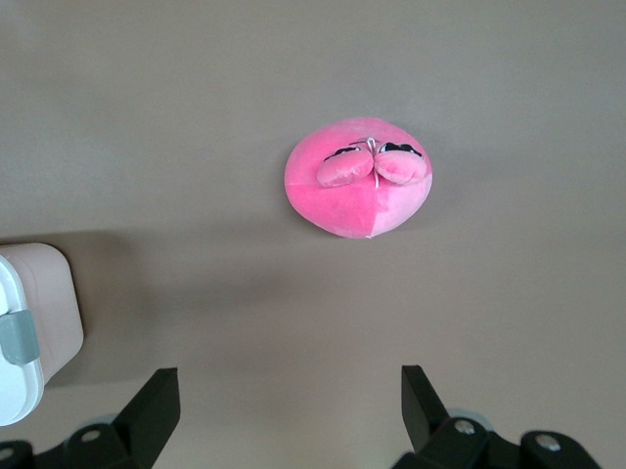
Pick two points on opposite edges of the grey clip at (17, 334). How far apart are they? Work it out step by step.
True size: about 6.3 cm
Endpoints: (13, 313), (23, 364)
Apparent size = sqrt((23 - 13)^2 + (364 - 313)^2) = 52 px
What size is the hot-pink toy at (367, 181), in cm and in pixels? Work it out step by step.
True size: about 17.3 cm
Endpoints: (296, 146), (419, 207)
Apparent size = sqrt((419 - 296)^2 + (207 - 146)^2) = 137 px
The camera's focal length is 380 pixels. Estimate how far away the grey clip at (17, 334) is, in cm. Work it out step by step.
Distance = focal length * true size / apparent size = 380 * 6.3 / 52 = 46.0 cm
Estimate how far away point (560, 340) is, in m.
0.60
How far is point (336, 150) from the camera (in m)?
0.42
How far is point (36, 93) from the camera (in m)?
0.55
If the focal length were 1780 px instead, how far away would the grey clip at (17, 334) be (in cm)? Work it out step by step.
Distance = focal length * true size / apparent size = 1780 * 6.3 / 52 = 215.7 cm
